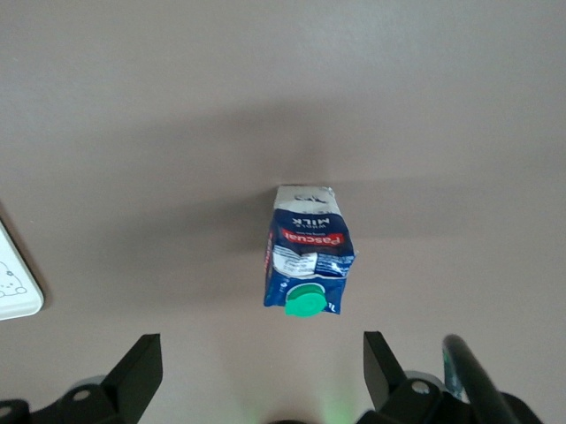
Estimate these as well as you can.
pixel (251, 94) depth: 417 millimetres.
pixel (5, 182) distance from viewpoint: 483 millimetres.
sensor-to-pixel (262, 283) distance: 522 millimetres.
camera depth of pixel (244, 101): 421 millimetres.
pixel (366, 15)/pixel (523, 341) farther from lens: Pixel (523, 341).
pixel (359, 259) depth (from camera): 495 millimetres.
